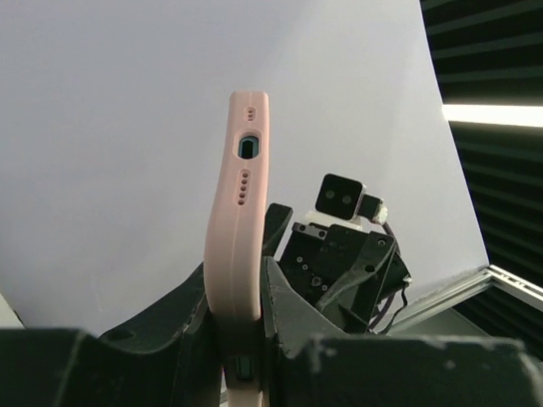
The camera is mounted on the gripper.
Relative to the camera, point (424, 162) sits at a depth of 85.9 centimetres.
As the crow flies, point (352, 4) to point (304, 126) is 24.0 centimetres.
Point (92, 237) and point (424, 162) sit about 69.3 centimetres from each other.
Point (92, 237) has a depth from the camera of 70.2 centimetres.
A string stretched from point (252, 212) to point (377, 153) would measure 78.0 centimetres.
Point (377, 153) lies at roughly 82.4 centimetres from the camera.
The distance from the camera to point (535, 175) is 223.6 centimetres.
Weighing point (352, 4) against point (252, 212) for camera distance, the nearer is point (252, 212).
